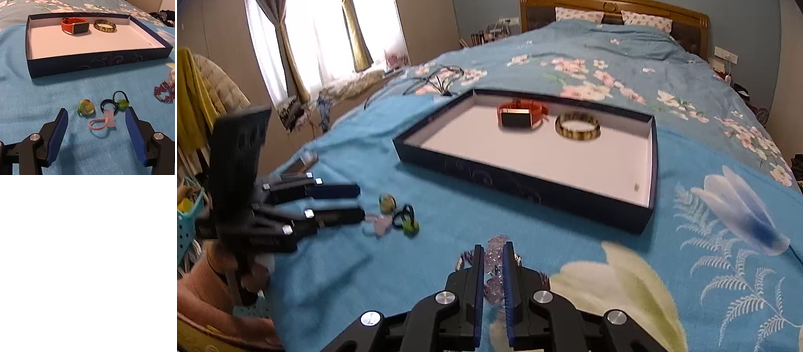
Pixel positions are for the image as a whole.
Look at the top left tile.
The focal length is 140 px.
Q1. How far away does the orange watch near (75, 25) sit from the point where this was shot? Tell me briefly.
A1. The camera sees the orange watch near (75, 25) at a depth of 264 mm.

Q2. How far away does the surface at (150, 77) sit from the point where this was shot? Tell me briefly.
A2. The camera sees the surface at (150, 77) at a depth of 219 mm.

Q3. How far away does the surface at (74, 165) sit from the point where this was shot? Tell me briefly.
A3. The camera sees the surface at (74, 165) at a depth of 115 mm.

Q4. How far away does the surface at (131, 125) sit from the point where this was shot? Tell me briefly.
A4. The camera sees the surface at (131, 125) at a depth of 103 mm.

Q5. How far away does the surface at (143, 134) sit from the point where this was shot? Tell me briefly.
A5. The camera sees the surface at (143, 134) at a depth of 80 mm.

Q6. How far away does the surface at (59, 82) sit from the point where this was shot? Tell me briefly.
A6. The camera sees the surface at (59, 82) at a depth of 184 mm.

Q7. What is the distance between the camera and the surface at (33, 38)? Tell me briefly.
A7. From where the picture was taken, the surface at (33, 38) is about 253 mm away.

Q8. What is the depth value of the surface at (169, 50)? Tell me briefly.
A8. From the lens, the surface at (169, 50) is about 257 mm away.

